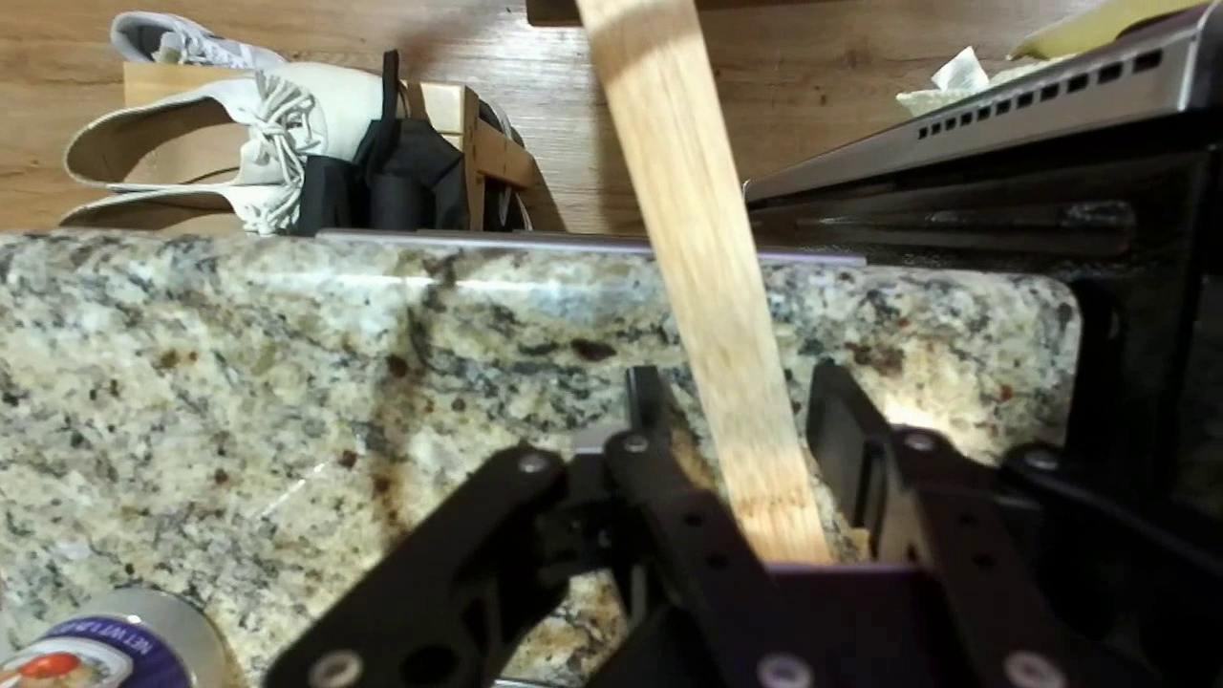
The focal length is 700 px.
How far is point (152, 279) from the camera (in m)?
0.17
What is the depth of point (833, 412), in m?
0.16
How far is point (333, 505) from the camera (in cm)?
18.1
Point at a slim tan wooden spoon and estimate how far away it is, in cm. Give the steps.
Pixel: (710, 258)
Opposite edges: (666, 292), (760, 267)
Size in the image = sqrt((760 - 666)^2 + (292 - 267)^2) = 97 px
True size: about 2.1 cm
Distance from the camera = focal length * true size / size in the image = 700 * 2.1 / 97 = 15.2 cm
